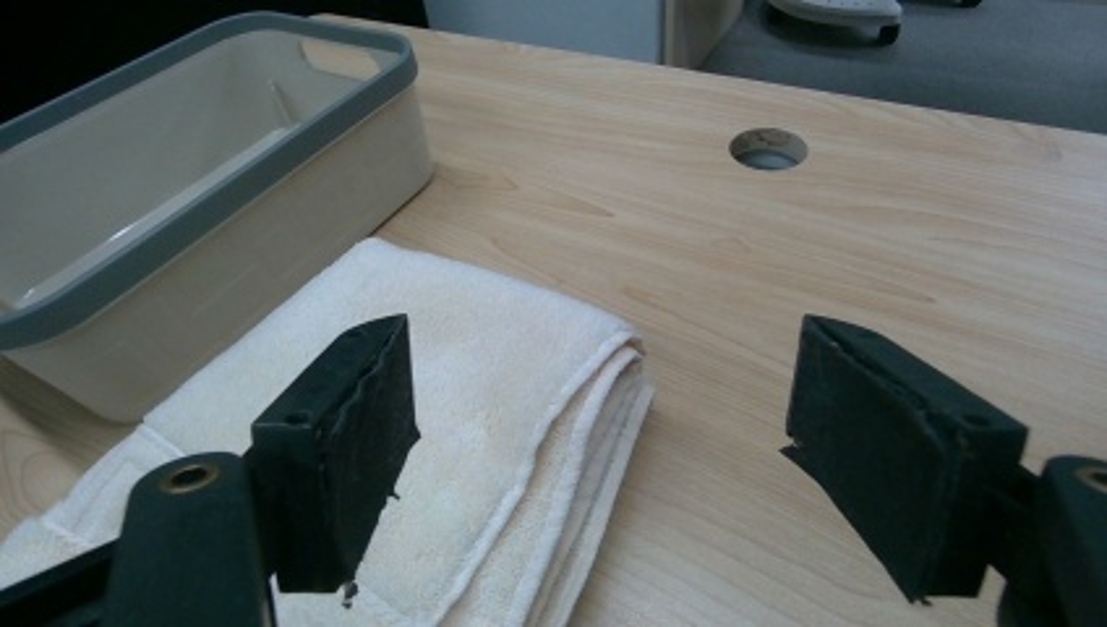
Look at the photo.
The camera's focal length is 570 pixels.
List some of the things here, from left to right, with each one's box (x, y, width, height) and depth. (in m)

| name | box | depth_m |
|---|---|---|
| white folded towel | [0, 240, 653, 384] | 0.203 |
| beige plastic basket | [0, 13, 433, 408] | 0.409 |

